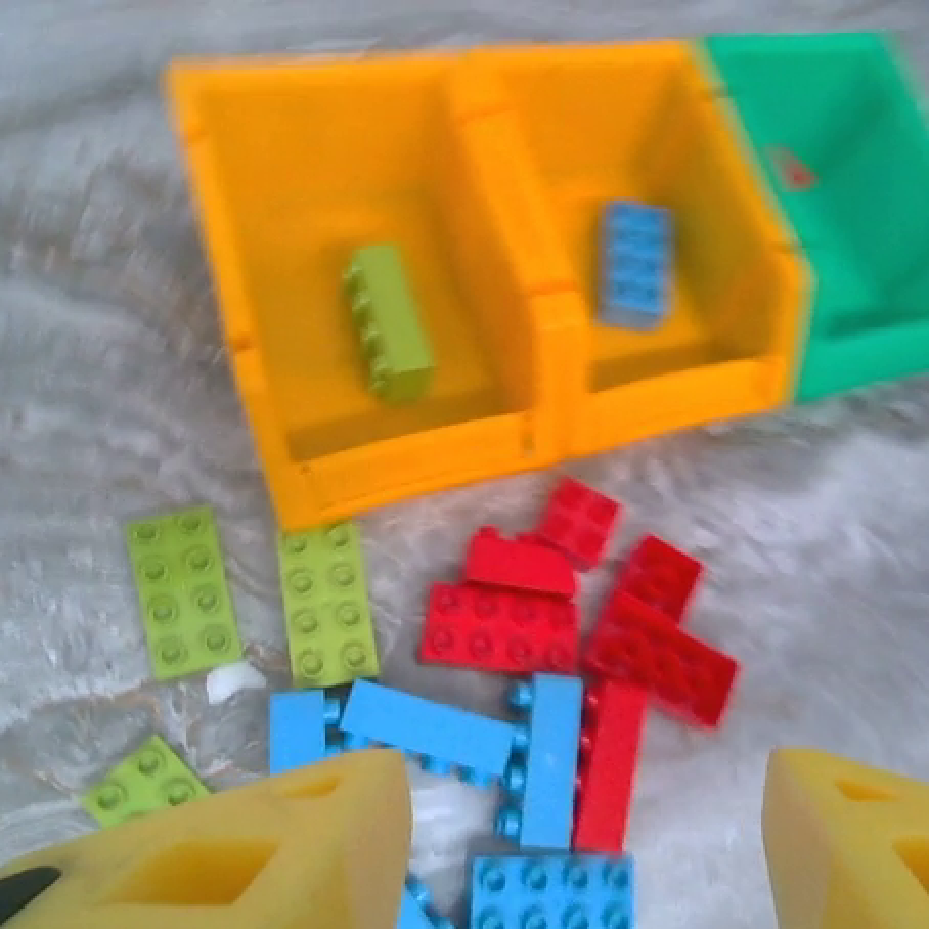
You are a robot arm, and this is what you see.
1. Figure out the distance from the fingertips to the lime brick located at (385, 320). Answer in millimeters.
287 mm.
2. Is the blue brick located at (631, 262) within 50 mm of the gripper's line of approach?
Yes.
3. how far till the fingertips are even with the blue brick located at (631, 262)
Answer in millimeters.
345 mm.
